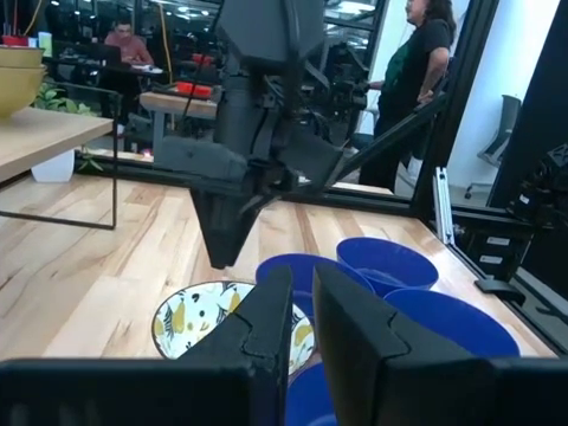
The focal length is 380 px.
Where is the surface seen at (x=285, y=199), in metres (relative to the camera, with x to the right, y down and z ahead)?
(0.003, -0.027, 0.763)

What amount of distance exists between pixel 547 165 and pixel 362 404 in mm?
896

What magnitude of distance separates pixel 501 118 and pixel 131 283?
12.879 ft

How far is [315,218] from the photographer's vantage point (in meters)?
0.706

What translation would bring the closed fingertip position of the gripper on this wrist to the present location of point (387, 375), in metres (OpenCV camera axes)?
(0.009, 0.004, -0.052)

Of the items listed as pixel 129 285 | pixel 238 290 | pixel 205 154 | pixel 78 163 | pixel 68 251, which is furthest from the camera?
pixel 78 163

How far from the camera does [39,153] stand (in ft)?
1.019

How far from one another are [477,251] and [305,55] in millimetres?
709

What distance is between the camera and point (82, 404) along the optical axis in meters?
0.035

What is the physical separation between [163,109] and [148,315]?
1880 millimetres

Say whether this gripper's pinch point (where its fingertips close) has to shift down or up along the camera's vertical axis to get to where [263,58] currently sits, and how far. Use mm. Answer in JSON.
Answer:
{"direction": "up", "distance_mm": 120}

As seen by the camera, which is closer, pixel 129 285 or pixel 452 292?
pixel 129 285

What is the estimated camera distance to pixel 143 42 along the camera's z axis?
343.2 centimetres

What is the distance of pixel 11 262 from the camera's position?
418mm

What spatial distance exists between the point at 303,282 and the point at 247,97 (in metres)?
0.233

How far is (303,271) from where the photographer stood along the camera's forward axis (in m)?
0.453

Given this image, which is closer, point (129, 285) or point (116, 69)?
point (129, 285)

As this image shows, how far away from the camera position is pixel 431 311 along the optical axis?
0.419m

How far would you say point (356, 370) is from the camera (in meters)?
0.071

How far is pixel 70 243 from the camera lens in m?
0.479

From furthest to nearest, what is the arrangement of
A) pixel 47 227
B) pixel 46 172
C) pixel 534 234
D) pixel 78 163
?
1. pixel 534 234
2. pixel 78 163
3. pixel 46 172
4. pixel 47 227

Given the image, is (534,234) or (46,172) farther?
(534,234)

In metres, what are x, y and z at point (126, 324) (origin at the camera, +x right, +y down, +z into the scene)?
(-0.150, 0.106, 0.357)

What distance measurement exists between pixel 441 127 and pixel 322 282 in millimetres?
718

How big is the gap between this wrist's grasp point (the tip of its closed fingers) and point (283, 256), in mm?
338

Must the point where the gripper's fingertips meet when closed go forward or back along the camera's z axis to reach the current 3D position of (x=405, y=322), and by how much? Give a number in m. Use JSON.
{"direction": "back", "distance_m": 0.039}

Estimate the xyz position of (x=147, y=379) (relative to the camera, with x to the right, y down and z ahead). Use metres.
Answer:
(-0.013, 0.015, 0.034)
